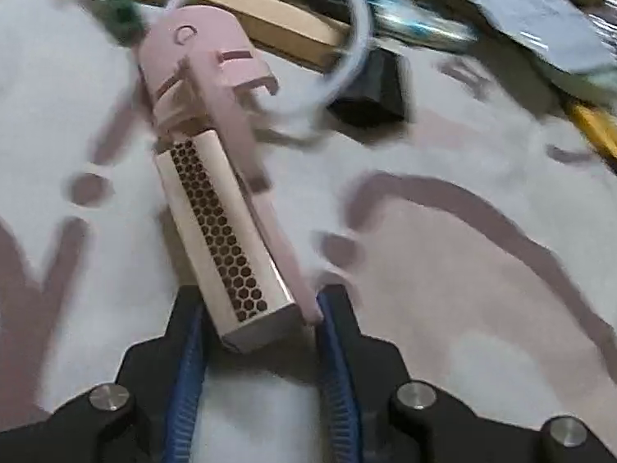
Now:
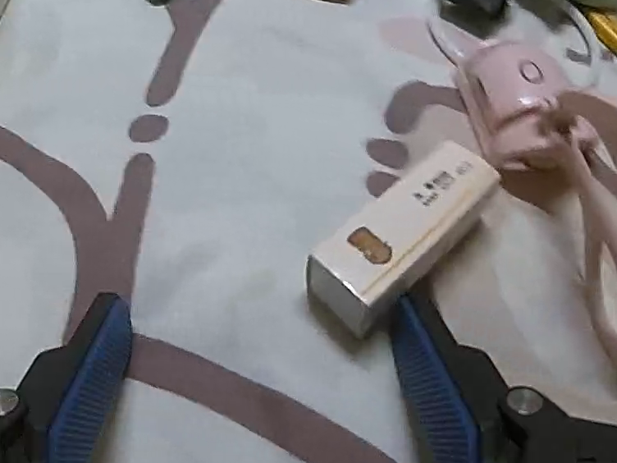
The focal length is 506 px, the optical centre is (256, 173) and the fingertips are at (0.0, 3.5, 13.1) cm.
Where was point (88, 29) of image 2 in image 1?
[46, 62]
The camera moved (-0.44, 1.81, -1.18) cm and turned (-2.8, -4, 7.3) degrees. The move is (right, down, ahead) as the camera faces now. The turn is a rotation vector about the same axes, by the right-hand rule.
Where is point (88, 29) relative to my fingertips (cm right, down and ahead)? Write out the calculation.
Same point in image 1: (46, 62)
Lens distortion: too large to triangulate
Depth: about 19.7 cm
Right of the camera: about -7.0 cm
Down from the camera: about -6.0 cm
From the fingertips = (right, down, depth) - fingertips = (-7.0, -6.0, 19.7) - (0.0, 3.5, 13.1) = (-7.0, -9.5, 6.6) cm
Between the fingers? no
